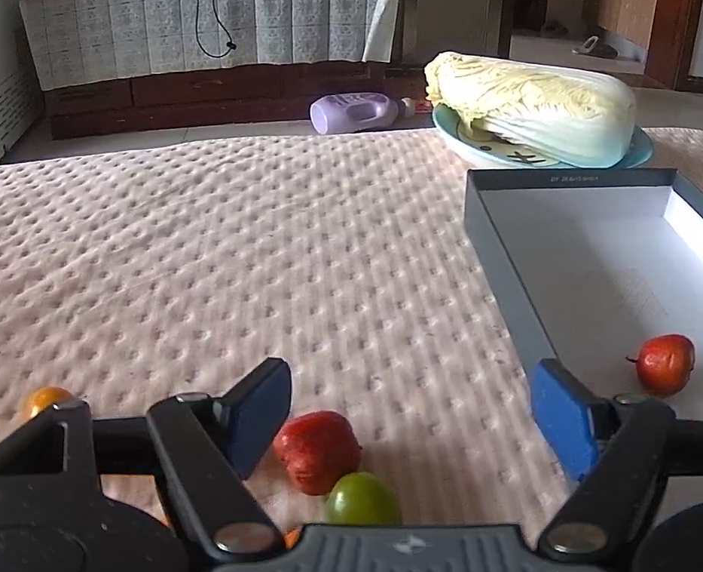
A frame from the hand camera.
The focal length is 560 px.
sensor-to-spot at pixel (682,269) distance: 340 mm
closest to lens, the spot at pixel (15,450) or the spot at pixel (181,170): The spot at pixel (15,450)
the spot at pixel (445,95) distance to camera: 497 mm
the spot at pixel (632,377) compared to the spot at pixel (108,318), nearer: The spot at pixel (632,377)
